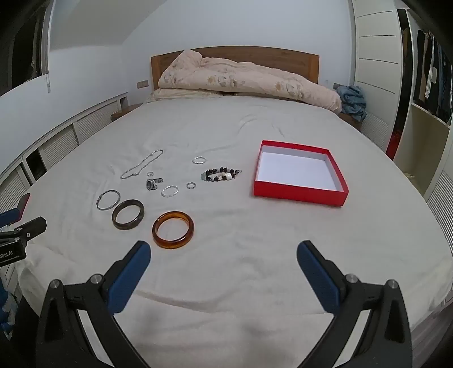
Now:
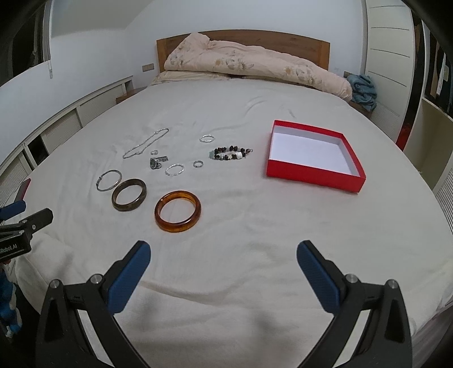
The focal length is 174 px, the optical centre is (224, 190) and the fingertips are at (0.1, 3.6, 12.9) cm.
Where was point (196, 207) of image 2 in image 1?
[189, 226]
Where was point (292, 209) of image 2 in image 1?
[277, 225]
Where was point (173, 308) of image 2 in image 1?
[172, 316]
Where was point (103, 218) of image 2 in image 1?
[104, 235]
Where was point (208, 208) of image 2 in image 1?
[201, 227]
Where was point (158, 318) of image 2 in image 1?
[159, 325]
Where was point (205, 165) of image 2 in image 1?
[198, 186]
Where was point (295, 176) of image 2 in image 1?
[281, 195]
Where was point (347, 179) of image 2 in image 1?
[331, 195]
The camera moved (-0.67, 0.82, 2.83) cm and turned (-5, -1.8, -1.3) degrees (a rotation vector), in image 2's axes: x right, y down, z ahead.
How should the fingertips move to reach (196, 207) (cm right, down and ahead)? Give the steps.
Match in image 1: (189, 226)
Lens distortion: small
Corrected for the turn = (189, 226) rotated by (5, 1.8, 1.3) degrees = (194, 210)
Parallax in y = 210 − 207 = 3 px, too small to triangulate
Estimated depth ≈ 26.1 cm
Right of the camera = (x − centre x) × depth ÷ focal length = (196 − 224) × 26.1 ÷ 174 = -4.2 cm
Down from the camera = (y − centre y) × depth ÷ focal length = (207 − 190) × 26.1 ÷ 174 = 2.6 cm
Offset = (right, down, depth) − fingertips = (-4.2, 2.6, 26.1) − (0.1, 3.6, 12.9) = (-4.3, -1.0, 13.2) cm
Between the fingers? no
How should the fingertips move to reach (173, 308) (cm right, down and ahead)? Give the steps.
Match in image 1: (172, 316)
Lens distortion: too large to triangulate
Estimated depth ≈ 16.1 cm
Right of the camera ≈ -5.8 cm
Down from the camera ≈ 13.6 cm
Offset = (right, down, depth) − fingertips = (-5.8, 13.6, 16.1) − (0.1, 3.6, 12.9) = (-5.9, 10.0, 3.2) cm
Between the fingers? no
